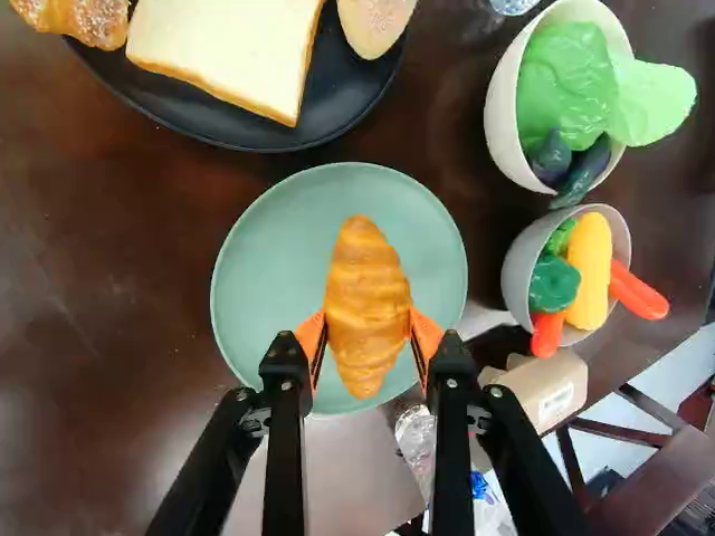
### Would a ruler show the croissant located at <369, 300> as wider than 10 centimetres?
No

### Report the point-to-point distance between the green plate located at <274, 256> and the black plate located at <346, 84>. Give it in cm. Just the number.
15.9

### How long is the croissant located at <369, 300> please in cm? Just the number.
12.1

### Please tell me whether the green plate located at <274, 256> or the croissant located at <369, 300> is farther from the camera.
green plate

